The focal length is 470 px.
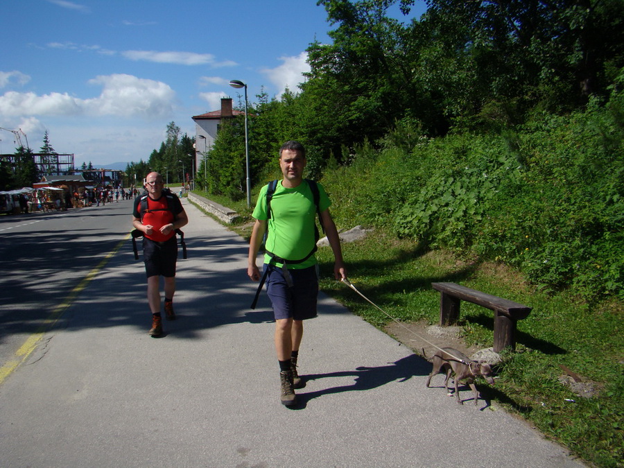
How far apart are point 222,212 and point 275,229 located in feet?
57.3

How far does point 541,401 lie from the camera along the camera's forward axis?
11.5 ft

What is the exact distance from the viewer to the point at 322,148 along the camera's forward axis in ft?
78.2

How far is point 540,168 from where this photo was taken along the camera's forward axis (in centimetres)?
685

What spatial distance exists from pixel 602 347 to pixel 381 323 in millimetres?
2232

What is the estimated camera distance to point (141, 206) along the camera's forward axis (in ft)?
17.8

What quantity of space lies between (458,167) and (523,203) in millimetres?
2407

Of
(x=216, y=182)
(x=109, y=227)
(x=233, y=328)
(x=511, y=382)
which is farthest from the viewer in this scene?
(x=216, y=182)

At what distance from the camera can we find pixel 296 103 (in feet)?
92.3

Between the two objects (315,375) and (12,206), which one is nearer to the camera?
(315,375)

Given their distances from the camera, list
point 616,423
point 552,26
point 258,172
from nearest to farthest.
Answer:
point 616,423 < point 552,26 < point 258,172

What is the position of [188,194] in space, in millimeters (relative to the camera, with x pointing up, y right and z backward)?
(4737, -14834, -56531)

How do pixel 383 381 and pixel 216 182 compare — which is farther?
pixel 216 182

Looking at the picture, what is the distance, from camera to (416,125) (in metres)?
16.7

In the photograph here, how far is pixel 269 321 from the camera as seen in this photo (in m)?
5.80

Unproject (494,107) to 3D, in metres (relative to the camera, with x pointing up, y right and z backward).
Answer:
(4.05, 5.86, -15.13)

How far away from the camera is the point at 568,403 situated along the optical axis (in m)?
3.45

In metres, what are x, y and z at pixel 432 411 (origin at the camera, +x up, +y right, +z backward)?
(-1.30, 0.88, -3.46)

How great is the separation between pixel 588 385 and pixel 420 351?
57.9 inches

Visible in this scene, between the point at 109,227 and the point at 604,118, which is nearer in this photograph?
the point at 604,118

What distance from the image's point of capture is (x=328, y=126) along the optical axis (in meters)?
23.5

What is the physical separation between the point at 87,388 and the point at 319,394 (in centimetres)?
196

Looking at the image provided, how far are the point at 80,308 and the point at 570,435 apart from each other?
6090 millimetres
